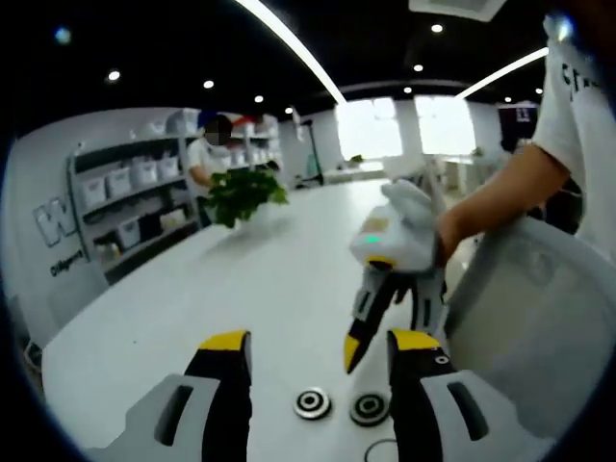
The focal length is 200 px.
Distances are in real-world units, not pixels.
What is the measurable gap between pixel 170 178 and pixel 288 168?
11.702 ft

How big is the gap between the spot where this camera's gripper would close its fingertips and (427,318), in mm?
110

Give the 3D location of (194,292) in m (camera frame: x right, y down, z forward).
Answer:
(-0.323, 0.150, 0.473)

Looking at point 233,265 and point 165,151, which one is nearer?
point 233,265

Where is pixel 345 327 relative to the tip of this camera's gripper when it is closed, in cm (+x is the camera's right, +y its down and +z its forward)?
(4.5, 8.4, 18.2)

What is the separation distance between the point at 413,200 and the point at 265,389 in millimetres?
273

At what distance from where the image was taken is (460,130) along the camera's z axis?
142.54 inches

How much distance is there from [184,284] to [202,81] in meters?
3.550

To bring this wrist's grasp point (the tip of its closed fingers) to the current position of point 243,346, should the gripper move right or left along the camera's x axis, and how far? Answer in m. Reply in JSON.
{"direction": "left", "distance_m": 0.040}

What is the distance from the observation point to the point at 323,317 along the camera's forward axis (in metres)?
0.329

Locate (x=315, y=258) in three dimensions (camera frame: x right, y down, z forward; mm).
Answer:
(2, 58, 549)

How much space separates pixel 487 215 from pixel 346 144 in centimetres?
508.7

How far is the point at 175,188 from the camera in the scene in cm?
235.7

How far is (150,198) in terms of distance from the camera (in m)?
2.004

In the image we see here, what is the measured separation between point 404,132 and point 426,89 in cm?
139.5

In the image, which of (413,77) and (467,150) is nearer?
(413,77)

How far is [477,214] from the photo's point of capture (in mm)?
200

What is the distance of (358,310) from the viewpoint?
0.215 meters

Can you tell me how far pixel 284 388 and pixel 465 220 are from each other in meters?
0.319

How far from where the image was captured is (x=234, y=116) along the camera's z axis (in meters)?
3.378

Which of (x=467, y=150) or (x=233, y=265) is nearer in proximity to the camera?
(x=233, y=265)

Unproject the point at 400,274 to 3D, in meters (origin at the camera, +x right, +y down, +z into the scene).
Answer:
(0.090, 0.040, 0.198)

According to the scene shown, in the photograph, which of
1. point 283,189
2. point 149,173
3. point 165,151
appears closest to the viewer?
point 283,189

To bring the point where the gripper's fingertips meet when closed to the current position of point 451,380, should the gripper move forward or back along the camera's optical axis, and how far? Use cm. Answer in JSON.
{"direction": "back", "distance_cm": 6.8}

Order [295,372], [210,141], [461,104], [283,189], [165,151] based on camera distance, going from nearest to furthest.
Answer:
[295,372]
[283,189]
[210,141]
[165,151]
[461,104]

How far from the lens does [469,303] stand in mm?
232

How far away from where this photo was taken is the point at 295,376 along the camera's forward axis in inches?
8.80
